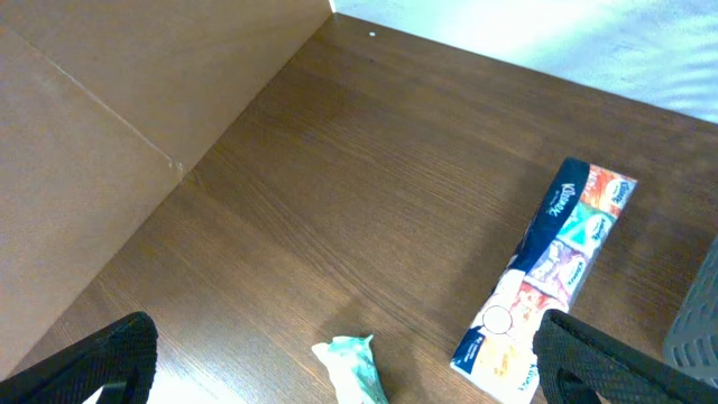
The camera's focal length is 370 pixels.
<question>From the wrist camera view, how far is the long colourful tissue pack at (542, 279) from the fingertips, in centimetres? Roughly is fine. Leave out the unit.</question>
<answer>32</answer>
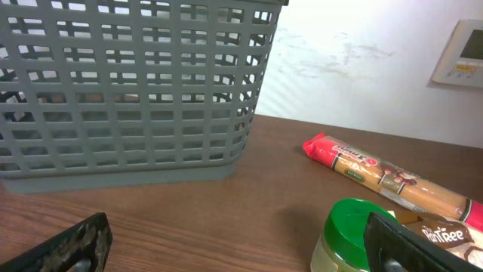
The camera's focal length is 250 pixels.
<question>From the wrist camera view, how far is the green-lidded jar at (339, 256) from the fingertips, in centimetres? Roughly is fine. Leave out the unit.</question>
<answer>17</answer>
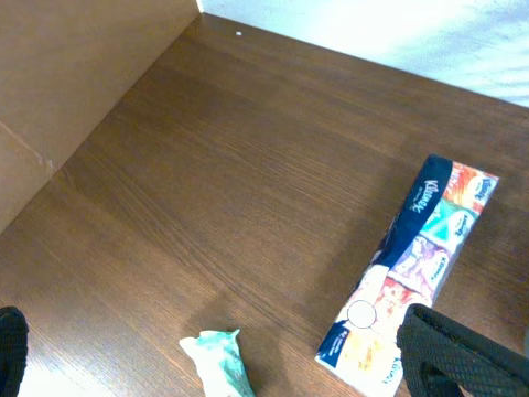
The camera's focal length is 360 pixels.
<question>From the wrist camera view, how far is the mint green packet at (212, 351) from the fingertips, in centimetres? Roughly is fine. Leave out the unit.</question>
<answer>31</answer>
